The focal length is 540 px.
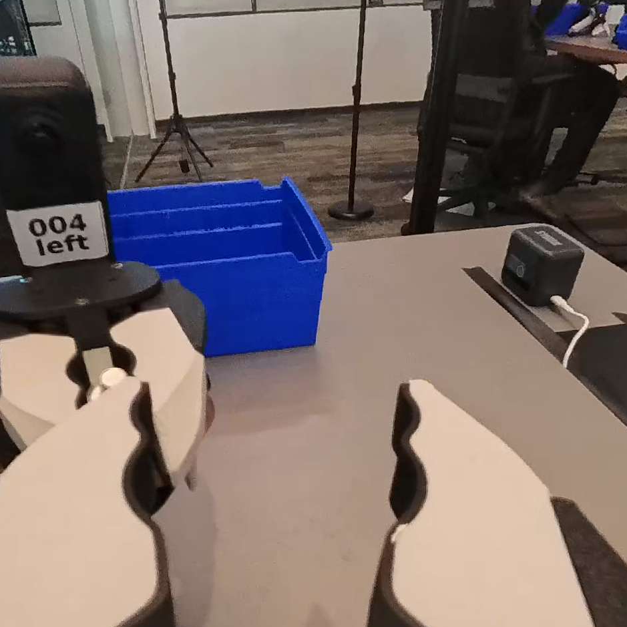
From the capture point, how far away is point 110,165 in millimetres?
4026

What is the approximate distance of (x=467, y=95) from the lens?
2.430 metres

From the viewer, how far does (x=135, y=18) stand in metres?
4.408

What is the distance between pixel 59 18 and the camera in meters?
4.336

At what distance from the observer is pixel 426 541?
3.02 inches

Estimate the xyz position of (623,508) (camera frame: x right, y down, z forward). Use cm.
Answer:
(21.0, 13.8, 36.1)

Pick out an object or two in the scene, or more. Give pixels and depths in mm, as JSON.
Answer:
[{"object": "blue bin", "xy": [233, 266], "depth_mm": 467}]

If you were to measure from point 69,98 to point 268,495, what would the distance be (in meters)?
0.263

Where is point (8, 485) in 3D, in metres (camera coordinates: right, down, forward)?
(-0.051, 0.029, 0.083)

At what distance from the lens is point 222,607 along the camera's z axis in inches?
11.25

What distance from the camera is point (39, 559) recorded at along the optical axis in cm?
6.8

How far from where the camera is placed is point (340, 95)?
206.48 inches
